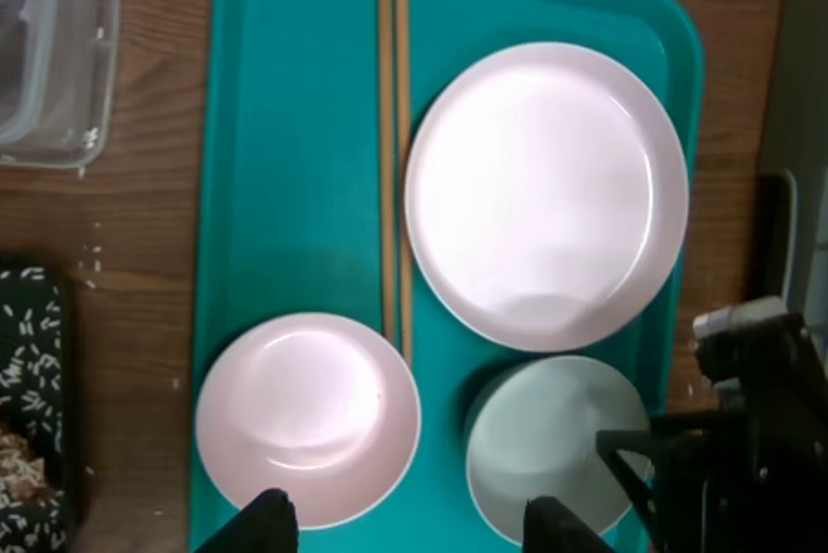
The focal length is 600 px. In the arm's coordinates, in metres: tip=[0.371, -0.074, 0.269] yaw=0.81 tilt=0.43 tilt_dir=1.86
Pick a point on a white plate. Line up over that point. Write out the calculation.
White plate: at (549, 192)
Going straight down, the gripper lands at: (313, 330)
Gap right in the image ~ 0.149 m
Gap up in the image ~ 0.085 m
Image right, in the arm's axes = (cos(yaw), sin(yaw)) = (cos(0.81), sin(0.81)) = (0.689, 0.724)
Image up, in the arm's axes = (-sin(yaw), cos(yaw)) = (-0.724, 0.689)
Move = gap right * image right + gap up * image up = 0.149 * (0.689, 0.724) + 0.085 * (-0.724, 0.689) = (0.041, 0.166) m
New position = tip + move = (0.371, -0.074) + (0.041, 0.166) = (0.412, 0.092) m
Distance to move = sqrt(0.041**2 + 0.166**2) = 0.171 m
Lined up before moving (within 0.02 m)? 0.171 >= 0.02, so no
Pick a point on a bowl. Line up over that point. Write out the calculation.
Bowl: at (562, 398)
Going straight down, the gripper lands at: (313, 330)
Gap right in the image ~ 0.156 m
Gap up in the image ~ -0.046 m
Image right, in the arm's axes = (cos(yaw), sin(yaw)) = (cos(0.81), sin(0.81)) = (0.689, 0.724)
Image up, in the arm's axes = (-sin(yaw), cos(yaw)) = (-0.724, 0.689)
Move = gap right * image right + gap up * image up = 0.156 * (0.689, 0.724) + (-0.046) * (-0.724, 0.689) = (0.141, 0.081) m
New position = tip + move = (0.371, -0.074) + (0.141, 0.081) = (0.512, 0.007) m
Distance to move = sqrt(0.141**2 + 0.081**2) = 0.163 m
Lined up before moving (within 0.02 m)? 0.163 >= 0.02, so no
